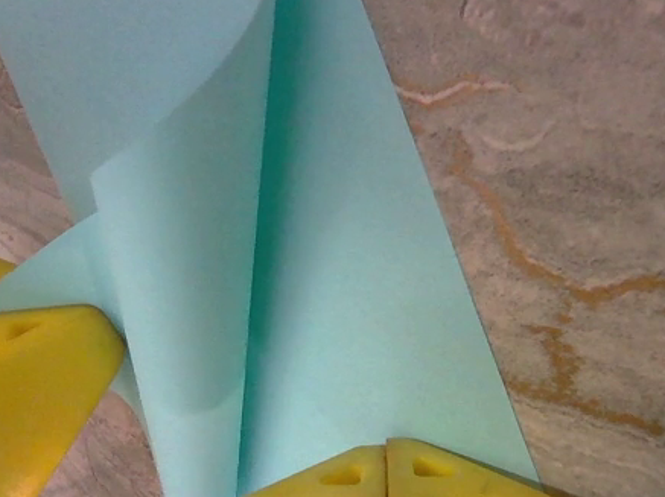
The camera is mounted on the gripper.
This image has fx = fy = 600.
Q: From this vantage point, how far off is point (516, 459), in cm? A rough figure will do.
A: 8
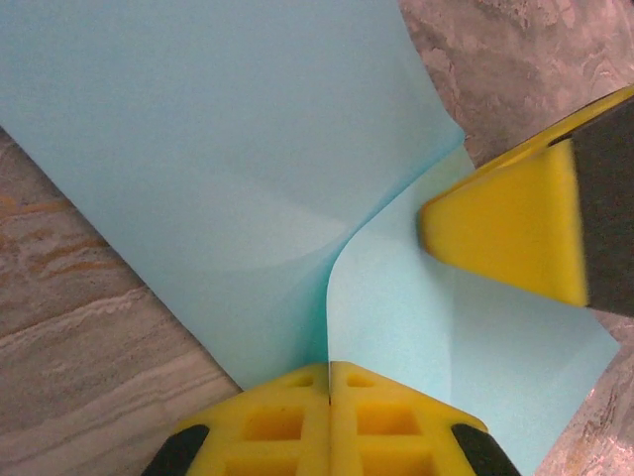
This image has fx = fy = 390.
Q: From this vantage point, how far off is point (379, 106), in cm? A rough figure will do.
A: 11
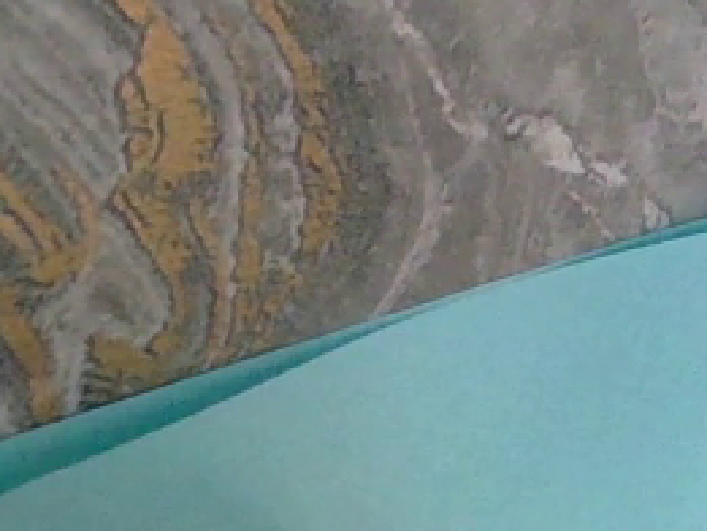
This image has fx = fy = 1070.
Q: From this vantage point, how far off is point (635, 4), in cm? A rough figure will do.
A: 9
